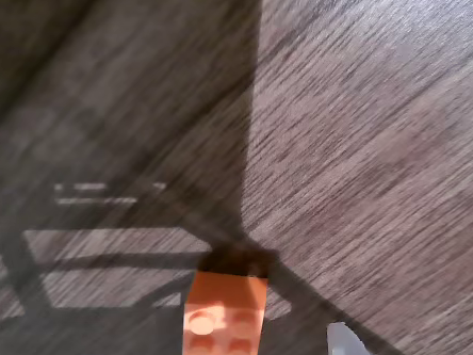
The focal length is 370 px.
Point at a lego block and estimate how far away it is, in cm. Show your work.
Position in the image: (224, 342)
Edges: (183, 338), (258, 345)
Apparent span = sqrt((258 - 183)**2 + (345 - 338)**2) = 75 px
True span ~ 1.7 cm
Depth = focal length * true span / apparent span = 370 * 1.7 / 75 = 8.4 cm
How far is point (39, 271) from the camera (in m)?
0.092
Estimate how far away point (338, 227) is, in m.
0.087
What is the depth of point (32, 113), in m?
0.076
